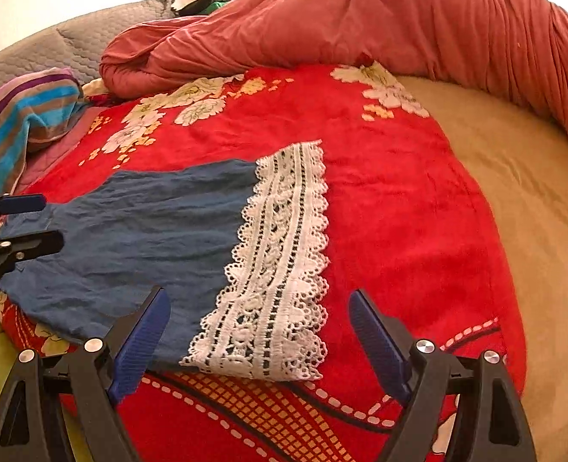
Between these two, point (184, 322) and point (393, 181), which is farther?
point (393, 181)

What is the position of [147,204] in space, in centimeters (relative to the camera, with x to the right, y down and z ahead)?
(-14.7, -2.8, 25.6)

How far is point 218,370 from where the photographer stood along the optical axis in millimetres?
117

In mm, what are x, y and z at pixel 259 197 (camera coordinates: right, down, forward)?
(-20, -28, 221)

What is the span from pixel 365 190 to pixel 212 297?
0.15 m

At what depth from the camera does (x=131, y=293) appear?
0.580 ft

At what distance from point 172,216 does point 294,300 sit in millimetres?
160

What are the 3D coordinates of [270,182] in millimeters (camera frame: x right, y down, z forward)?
(-12, -43, 230)

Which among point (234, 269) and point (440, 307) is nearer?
point (440, 307)

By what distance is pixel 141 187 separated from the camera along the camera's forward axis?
0.920 ft

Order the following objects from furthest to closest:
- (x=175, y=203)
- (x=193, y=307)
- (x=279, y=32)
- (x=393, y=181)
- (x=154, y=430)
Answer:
(x=279, y=32), (x=175, y=203), (x=393, y=181), (x=193, y=307), (x=154, y=430)

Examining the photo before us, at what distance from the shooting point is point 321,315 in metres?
0.14

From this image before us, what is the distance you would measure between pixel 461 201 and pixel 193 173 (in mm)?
274

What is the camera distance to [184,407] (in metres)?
0.12

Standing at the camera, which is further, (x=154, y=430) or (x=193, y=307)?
(x=193, y=307)

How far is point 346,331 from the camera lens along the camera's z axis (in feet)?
0.44

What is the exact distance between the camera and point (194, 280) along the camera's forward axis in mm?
179

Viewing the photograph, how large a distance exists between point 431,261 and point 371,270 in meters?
0.04

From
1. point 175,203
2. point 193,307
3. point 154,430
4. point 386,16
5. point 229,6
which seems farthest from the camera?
point 229,6

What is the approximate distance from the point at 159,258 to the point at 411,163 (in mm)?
243

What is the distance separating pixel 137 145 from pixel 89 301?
0.35m

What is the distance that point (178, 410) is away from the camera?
11.9cm

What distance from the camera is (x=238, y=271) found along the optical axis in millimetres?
174
